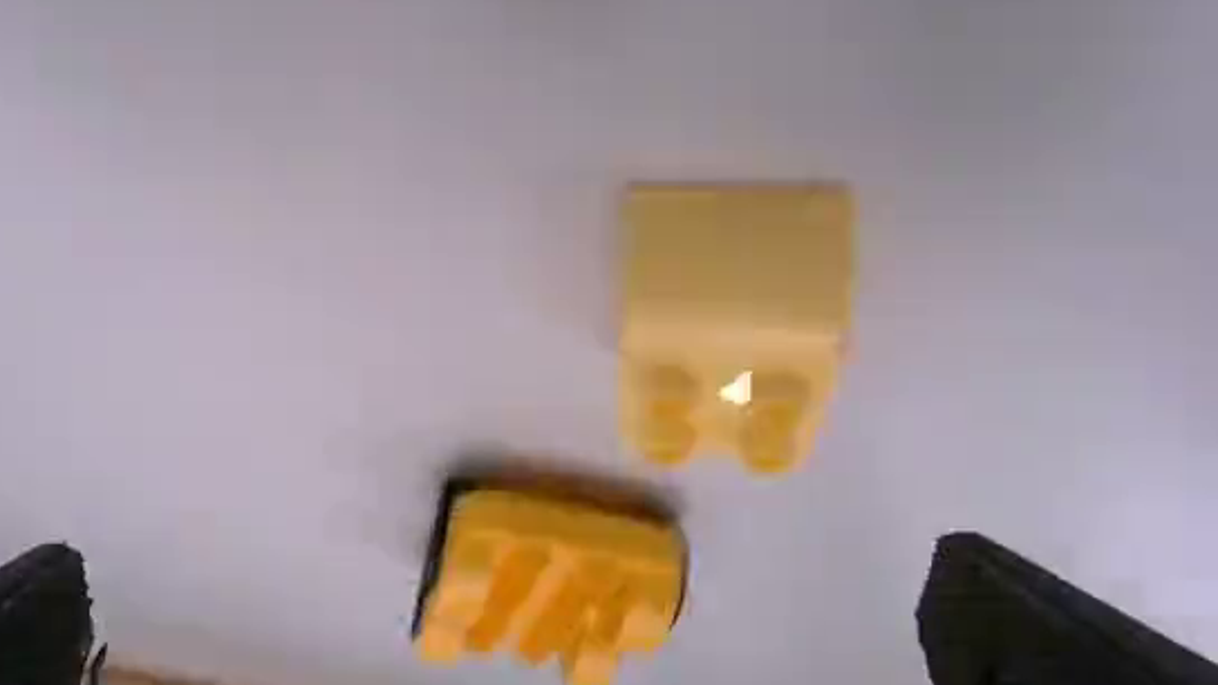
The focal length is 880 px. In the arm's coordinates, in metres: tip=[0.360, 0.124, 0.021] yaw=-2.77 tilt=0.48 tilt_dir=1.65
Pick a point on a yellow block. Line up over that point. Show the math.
Yellow block: at (733, 269)
Spot straight below the gripper: (568, 187)
Gap right in the picture ≈ 0.024 m
Gap up in the picture ≈ -0.002 m
Picture right, in the arm's axes = (cos(yaw), sin(yaw)) = (cos(-2.77), sin(-2.77)) = (-0.932, -0.363)
Picture up, in the arm's axes = (-sin(yaw), cos(yaw)) = (0.363, -0.932)
Move = gap right × picture right + gap up × picture up = 0.024 × (-0.932, -0.363) + (-0.002) × (0.363, -0.932) = (-0.023, -0.007) m
Target = tip + move = (0.360, 0.124) + (-0.023, -0.007) = (0.337, 0.117) m
Length of the move = √((-0.023)² + (-0.007)²) = 0.024 m
Lined up before moving (within 0.02 m)? 0.024 ≥ 0.02, so no
